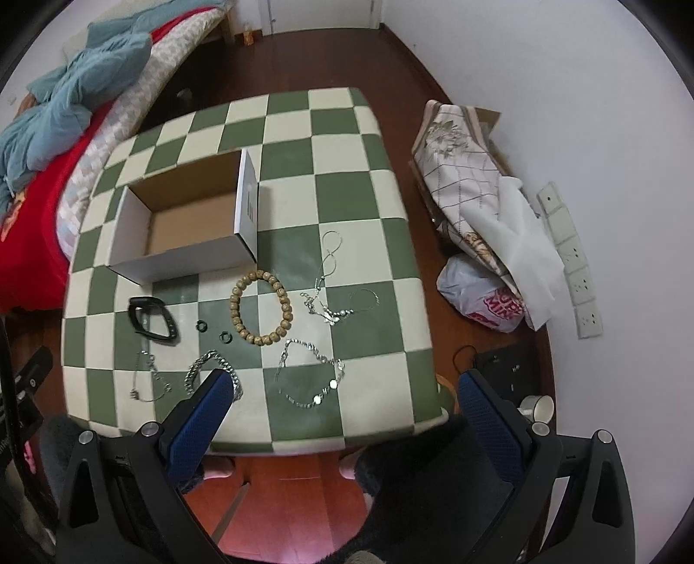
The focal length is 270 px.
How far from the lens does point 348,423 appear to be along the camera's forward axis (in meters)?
0.256

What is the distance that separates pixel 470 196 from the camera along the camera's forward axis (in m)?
0.612

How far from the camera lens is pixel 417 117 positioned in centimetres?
101.6

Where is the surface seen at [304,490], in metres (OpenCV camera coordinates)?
(-0.113, 0.547, 0.598)

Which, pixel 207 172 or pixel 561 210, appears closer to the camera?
pixel 207 172

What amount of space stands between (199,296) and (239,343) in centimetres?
7.8

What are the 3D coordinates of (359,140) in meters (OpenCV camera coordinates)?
(0.022, -0.236, 0.359)

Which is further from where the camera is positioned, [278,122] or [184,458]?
[278,122]

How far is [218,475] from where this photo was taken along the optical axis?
1.771 feet

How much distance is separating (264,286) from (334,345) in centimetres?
10.1

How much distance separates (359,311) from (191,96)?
5.446 ft

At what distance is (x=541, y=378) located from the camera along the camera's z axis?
0.678 metres

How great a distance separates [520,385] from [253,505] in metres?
0.889

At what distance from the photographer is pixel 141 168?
34.0 cm

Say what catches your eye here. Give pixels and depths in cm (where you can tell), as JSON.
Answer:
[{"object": "heavy silver curb chain", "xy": [204, 369]}, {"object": "white plastic bag", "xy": [477, 291], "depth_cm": 63.9}, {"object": "cup", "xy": [538, 408], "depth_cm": 57.0}, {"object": "silver disc-link bracelet", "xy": [315, 378]}]

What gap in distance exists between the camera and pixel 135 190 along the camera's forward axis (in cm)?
26.1

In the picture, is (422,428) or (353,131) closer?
(422,428)

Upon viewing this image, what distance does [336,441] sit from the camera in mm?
250
